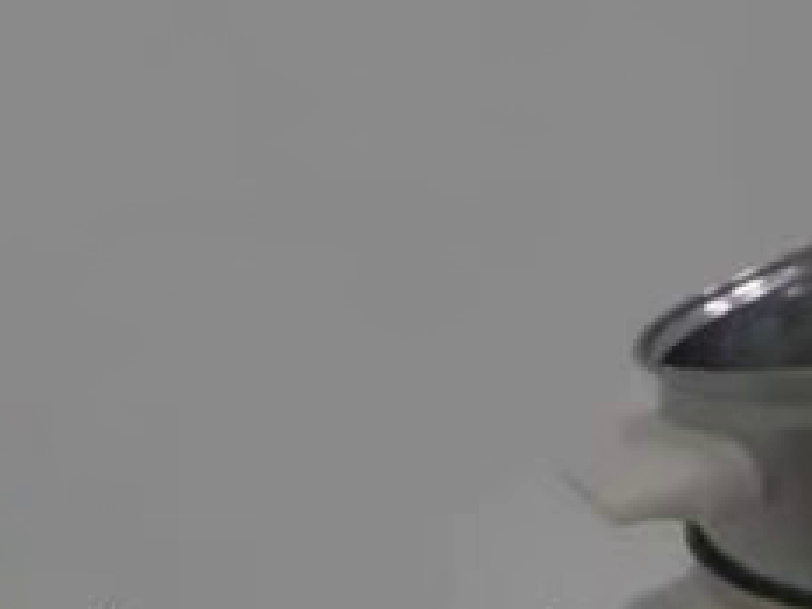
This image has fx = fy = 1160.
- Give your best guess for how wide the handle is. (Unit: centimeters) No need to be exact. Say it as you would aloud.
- Six centimetres
